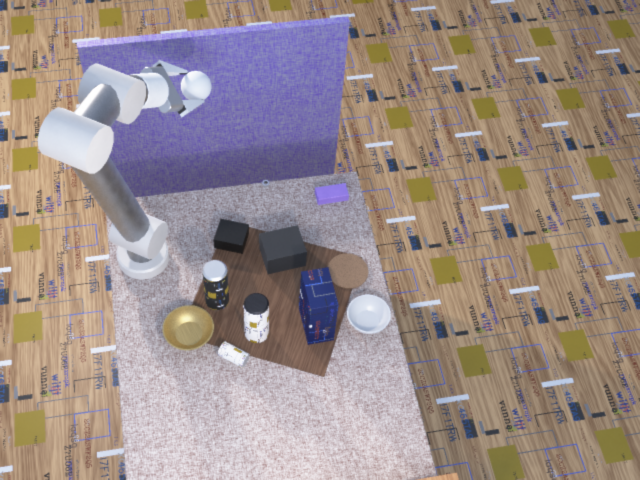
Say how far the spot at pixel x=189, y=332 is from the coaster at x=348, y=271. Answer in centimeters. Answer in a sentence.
A string stretched from the spot at pixel x=189, y=332 to the coaster at x=348, y=271 would measure 39 cm.
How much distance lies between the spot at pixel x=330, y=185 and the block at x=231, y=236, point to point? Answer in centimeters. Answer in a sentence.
The vector from the spot at pixel x=330, y=185 to the block at x=231, y=236 has a length of 29 cm.
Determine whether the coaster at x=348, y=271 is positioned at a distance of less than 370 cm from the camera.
Yes.
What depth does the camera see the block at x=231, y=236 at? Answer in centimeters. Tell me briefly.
The depth of the block at x=231, y=236 is 215 cm.
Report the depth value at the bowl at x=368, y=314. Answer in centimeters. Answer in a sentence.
The image puts the bowl at x=368, y=314 at a depth of 209 cm.
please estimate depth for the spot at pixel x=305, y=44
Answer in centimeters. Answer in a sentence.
From where the picture was taken, the spot at pixel x=305, y=44 is about 227 cm away.
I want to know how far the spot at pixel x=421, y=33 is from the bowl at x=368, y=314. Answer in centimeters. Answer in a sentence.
A string stretched from the spot at pixel x=421, y=33 to the bowl at x=368, y=314 would measure 208 cm.
